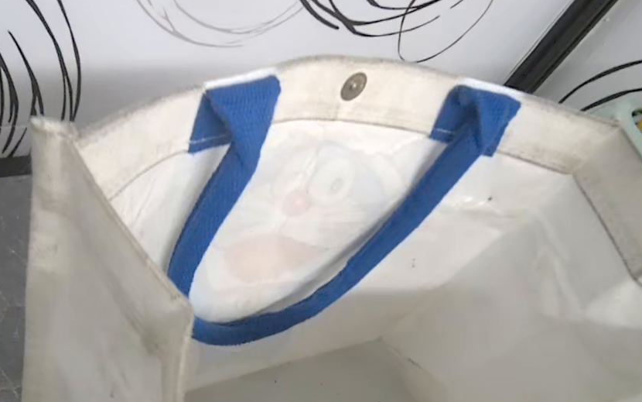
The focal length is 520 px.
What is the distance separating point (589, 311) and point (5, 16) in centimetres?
42.9

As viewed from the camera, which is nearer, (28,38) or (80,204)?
(80,204)

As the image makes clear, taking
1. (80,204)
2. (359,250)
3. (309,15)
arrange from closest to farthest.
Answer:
(80,204), (359,250), (309,15)

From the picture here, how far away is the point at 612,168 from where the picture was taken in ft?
1.051

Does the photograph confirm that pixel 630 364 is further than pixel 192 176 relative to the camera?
Yes

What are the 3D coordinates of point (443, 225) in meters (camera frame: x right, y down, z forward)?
(0.072, 0.017, 0.348)

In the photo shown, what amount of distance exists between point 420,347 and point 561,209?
15.2 cm

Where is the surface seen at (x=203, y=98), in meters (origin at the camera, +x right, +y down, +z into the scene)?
(-0.047, -0.036, 0.207)

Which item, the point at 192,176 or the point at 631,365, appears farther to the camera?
the point at 631,365

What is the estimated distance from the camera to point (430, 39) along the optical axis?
672 millimetres

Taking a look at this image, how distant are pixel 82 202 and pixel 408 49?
565mm

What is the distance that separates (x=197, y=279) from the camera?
0.291 m

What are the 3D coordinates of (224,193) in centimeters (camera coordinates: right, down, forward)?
(-4.4, -0.2, 23.1)

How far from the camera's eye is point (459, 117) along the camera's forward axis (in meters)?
0.306

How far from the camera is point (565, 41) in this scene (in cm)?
79.0

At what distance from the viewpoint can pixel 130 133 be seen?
18.7cm

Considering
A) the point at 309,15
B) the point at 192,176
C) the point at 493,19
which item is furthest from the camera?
the point at 493,19

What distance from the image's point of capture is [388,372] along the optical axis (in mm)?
451

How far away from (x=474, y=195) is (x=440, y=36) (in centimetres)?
38.3

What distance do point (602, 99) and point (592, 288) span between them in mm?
520

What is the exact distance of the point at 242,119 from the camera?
21.6cm

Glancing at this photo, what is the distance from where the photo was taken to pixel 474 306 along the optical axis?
390 mm

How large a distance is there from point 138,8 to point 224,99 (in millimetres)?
272
